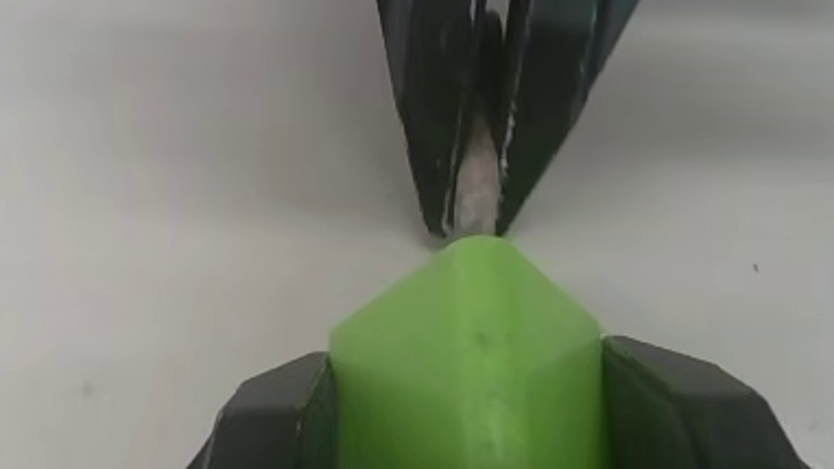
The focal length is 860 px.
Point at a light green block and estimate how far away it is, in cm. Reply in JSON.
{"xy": [472, 406], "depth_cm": 7.9}
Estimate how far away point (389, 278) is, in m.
0.11
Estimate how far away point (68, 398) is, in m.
0.10
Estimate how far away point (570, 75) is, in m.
0.09
